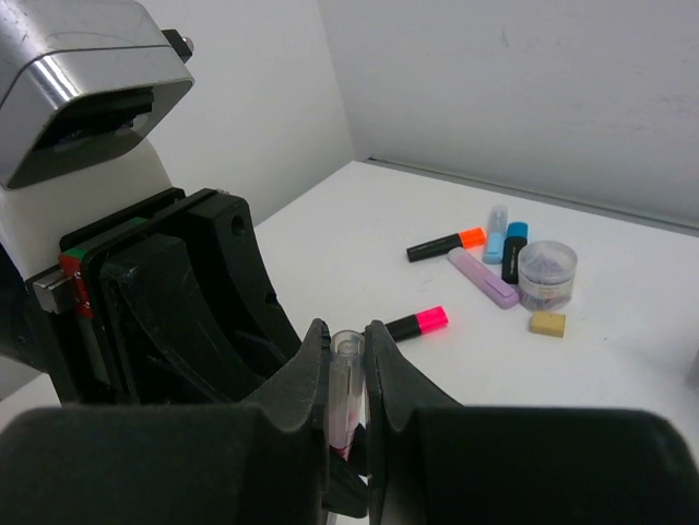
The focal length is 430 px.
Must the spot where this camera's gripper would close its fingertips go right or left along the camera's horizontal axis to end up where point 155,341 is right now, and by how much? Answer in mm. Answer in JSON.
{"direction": "left", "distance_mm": 54}

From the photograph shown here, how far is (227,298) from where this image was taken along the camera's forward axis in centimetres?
15.2

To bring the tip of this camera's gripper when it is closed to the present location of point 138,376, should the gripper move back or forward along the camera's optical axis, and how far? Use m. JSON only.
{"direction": "back", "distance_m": 0.020}

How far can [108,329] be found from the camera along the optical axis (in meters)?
0.120

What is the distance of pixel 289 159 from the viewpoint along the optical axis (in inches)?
34.51

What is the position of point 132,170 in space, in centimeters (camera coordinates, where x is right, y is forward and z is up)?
(-7.2, 13.7, 3.1)

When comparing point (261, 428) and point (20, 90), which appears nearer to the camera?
point (261, 428)

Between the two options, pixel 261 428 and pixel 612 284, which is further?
pixel 612 284

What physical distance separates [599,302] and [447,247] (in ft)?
0.631

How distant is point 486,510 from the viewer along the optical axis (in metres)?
0.029

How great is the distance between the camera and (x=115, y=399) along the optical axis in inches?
5.47

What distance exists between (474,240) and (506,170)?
22.3 cm

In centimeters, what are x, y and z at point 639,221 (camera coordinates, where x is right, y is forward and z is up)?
(37.6, 56.3, 5.9)

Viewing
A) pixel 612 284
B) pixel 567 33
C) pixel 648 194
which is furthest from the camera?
pixel 648 194

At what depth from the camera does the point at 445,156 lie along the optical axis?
0.808 m

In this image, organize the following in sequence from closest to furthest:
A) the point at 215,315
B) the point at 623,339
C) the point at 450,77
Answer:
1. the point at 215,315
2. the point at 623,339
3. the point at 450,77

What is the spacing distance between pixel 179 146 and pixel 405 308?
1.563 ft

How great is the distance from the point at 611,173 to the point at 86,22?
671 millimetres

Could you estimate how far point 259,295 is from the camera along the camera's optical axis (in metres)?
0.158

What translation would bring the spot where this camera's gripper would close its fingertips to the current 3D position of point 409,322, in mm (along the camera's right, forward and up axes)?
(62, 332, -40)

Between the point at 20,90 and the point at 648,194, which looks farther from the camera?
the point at 648,194

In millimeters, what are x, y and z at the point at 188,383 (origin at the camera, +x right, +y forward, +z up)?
(-50, 129, -35)

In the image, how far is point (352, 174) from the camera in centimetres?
82.8

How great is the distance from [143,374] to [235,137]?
0.718 m

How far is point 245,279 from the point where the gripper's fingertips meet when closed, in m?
0.042

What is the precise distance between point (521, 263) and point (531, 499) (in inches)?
18.36

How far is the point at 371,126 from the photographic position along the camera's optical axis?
901mm
